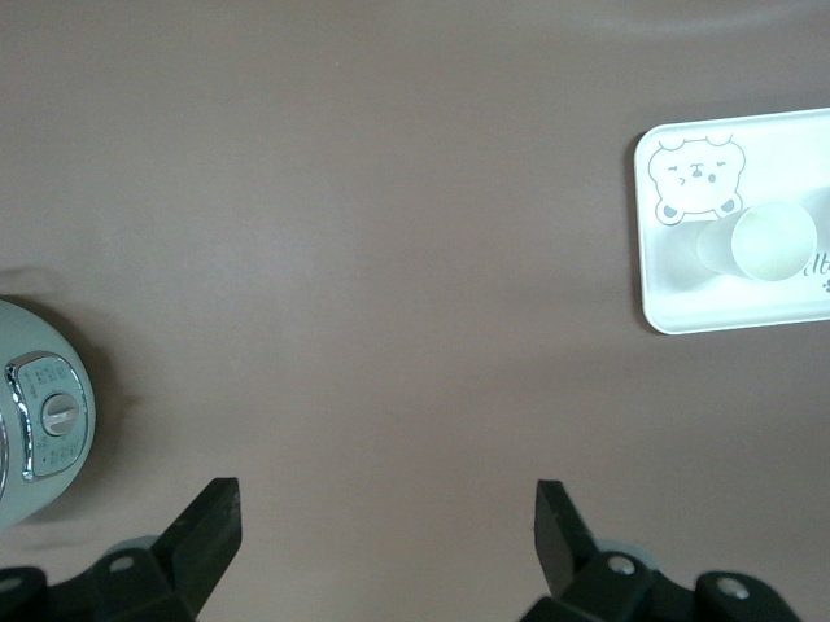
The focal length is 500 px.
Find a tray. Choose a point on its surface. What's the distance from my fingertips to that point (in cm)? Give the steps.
Where the fingertips would meet: at (387, 506), depth ≈ 16.4 cm
Tray: at (754, 161), depth ≈ 53.3 cm
Forward = object depth − fingertip depth = 53.3 − 16.4 = 36.9 cm
Right of the fingertips ≈ 36.9 cm
Down from the fingertips ≈ -22.9 cm
Distance = √(forward² + right² + down²) = √(36.9² + 36.9² + (-22.9)²) = 57.0 cm
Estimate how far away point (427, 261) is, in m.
0.548
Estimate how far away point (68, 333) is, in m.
0.561
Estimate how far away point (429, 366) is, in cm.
55.7
